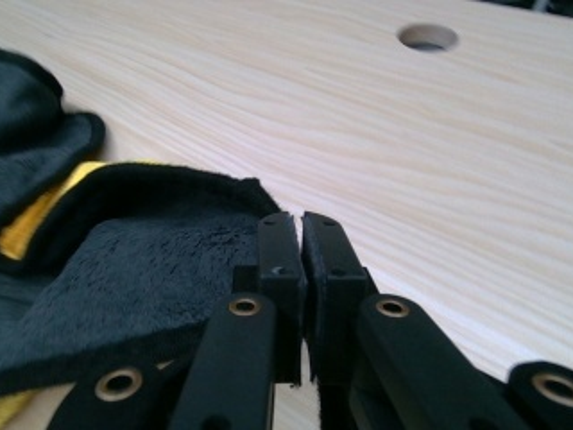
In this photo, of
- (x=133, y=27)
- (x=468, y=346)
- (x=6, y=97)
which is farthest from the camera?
(x=133, y=27)

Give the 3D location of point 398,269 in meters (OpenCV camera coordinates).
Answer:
(0.056, 0.028, 0.203)

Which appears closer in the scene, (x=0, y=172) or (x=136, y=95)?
(x=0, y=172)

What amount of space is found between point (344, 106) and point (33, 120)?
21.5 centimetres

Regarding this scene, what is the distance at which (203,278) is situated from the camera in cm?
16.3

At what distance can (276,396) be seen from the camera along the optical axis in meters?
0.166

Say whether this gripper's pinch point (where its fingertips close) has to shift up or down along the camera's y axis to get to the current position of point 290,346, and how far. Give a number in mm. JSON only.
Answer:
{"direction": "down", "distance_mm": 20}

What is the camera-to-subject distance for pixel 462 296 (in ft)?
0.632

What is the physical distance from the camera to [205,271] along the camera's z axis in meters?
0.166

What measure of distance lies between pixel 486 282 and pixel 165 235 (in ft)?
0.516

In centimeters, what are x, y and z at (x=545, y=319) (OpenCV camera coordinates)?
(11.7, 4.8, 18.5)

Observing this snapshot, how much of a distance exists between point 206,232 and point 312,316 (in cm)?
11.0

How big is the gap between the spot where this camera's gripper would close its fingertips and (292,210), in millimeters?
117

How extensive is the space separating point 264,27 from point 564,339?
335 mm

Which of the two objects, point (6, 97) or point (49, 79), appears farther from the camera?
point (49, 79)

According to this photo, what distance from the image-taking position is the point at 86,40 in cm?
37.3

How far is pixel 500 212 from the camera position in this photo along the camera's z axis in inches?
8.80

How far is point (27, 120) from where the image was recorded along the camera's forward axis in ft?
0.795

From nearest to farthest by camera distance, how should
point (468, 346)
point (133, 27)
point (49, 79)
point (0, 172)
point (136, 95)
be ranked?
1. point (468, 346)
2. point (0, 172)
3. point (49, 79)
4. point (136, 95)
5. point (133, 27)

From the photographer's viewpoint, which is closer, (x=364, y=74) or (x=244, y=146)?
(x=244, y=146)

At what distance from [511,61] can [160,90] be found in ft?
0.916

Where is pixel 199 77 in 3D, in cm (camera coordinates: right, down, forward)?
(-7.3, -11.5, 32.1)

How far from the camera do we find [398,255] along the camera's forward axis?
208mm

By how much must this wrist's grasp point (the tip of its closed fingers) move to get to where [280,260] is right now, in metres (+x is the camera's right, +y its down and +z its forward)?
(-0.002, 0.003, -0.030)

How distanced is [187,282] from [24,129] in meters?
0.174

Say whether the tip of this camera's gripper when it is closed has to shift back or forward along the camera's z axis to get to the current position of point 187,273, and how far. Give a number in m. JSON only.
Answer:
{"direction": "forward", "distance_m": 0.052}

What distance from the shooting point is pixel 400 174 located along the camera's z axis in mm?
244
